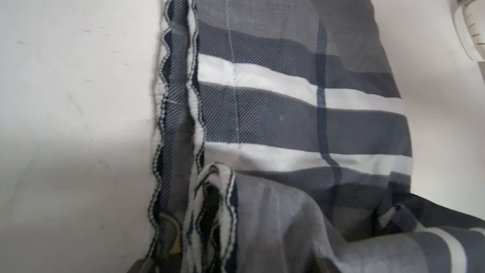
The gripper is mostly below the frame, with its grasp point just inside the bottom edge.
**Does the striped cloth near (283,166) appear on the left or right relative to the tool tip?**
right

